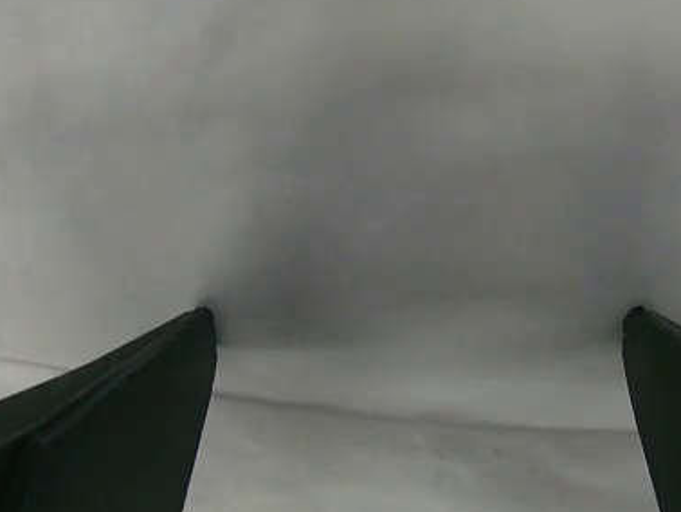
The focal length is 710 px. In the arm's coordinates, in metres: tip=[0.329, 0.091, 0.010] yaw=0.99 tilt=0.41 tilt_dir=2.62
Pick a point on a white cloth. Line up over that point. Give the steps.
White cloth: pixel (429, 83)
Where the gripper would land: (419, 320)
Error right in the image ≈ 0.002 m
Error up in the image ≈ 0.052 m
Image right, in the arm's axes = (cos(yaw), sin(yaw)) = (cos(0.99), sin(0.99)) = (0.549, 0.836)
Image up, in the arm's axes = (-sin(yaw), cos(yaw)) = (-0.836, 0.549)
Move = error right · image right + error up · image up = 0.002 · (0.549, 0.836) + 0.052 · (-0.836, 0.549) = (-0.042, 0.030) m
New position = tip + move = (0.329, 0.091) + (-0.042, 0.030) = (0.287, 0.121) m
Distance to move = √((-0.042)² + 0.030²) = 0.052 m
Lined up to begin with (within 0.02 m)? 0.052 ≥ 0.02, so no
